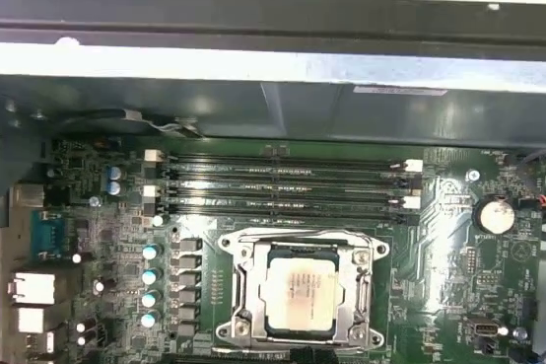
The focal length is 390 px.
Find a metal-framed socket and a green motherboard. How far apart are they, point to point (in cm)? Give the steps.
Metal-framed socket: pixel (233, 315), depth ≈ 24.0 cm
Green motherboard: pixel (447, 260), depth ≈ 23.9 cm
Difference across the image ≈ 13.7 cm
Depth difference = 24.0 - 23.9 = 0.1 cm
Straight-line distance = √(difference across the image² + depth difference²) = √(13.7² + 0.1²) = 13.7 cm
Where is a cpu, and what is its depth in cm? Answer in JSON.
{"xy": [300, 288], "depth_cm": 23.4}
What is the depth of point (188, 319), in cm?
23.9
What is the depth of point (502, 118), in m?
0.163
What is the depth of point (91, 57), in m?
0.089
